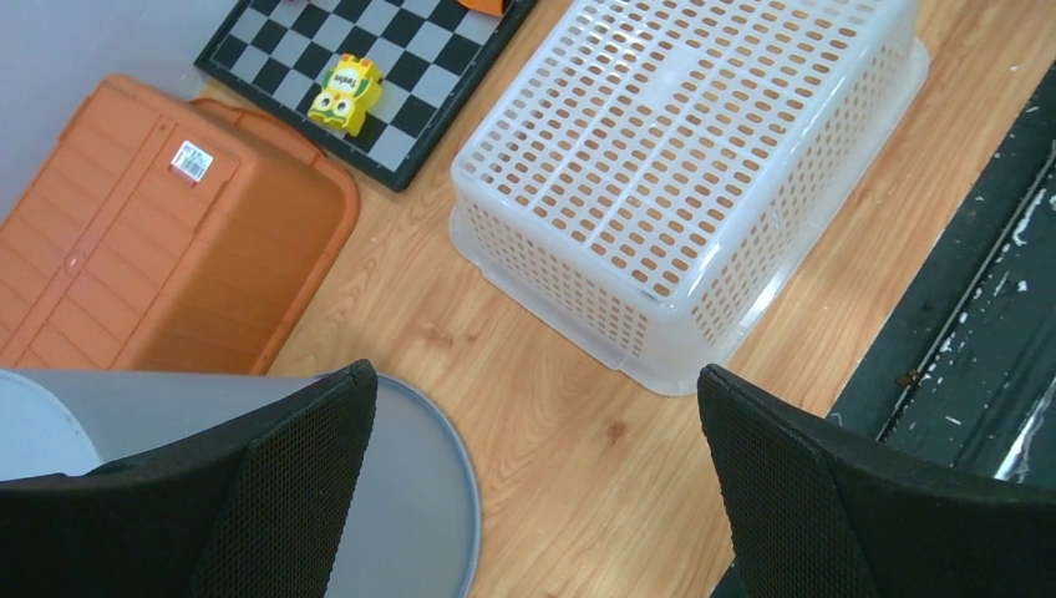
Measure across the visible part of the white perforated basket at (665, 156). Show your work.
Real size ≈ 24.7 cm
Edges: (554, 31), (822, 230)
Size in the image = √((822 − 554)² + (230 − 31)²) = 334 px
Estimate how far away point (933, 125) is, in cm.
40.2
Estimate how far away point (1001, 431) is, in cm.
34.8
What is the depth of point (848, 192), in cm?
40.5
